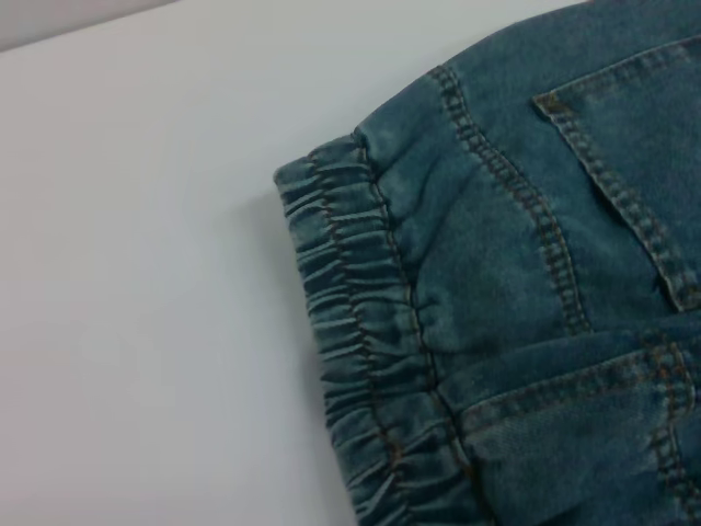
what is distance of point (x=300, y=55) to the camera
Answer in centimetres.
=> From where the picture was taken, point (x=300, y=55) is about 33.7 centimetres away.
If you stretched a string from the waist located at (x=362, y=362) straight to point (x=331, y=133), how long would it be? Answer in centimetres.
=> A string stretched from the waist located at (x=362, y=362) to point (x=331, y=133) would measure 12.0 centimetres.
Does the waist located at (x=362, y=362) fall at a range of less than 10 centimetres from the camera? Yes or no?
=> No.
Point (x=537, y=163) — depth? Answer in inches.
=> In camera coordinates, point (x=537, y=163) has a depth of 10.8 inches.
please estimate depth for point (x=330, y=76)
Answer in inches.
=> Point (x=330, y=76) is at a depth of 12.9 inches.
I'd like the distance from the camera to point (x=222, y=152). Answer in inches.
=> The estimated depth of point (x=222, y=152) from the camera is 12.2 inches.
